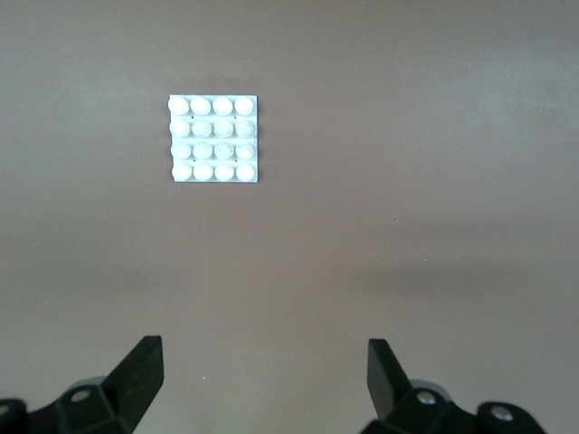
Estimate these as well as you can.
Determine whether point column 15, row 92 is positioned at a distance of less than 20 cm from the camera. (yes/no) no
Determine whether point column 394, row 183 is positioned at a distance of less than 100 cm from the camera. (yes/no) yes
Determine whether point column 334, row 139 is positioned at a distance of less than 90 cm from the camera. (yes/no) yes
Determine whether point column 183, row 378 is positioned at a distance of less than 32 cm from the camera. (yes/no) no
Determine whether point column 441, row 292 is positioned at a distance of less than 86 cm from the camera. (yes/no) yes
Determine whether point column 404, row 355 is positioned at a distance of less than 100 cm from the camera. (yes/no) yes
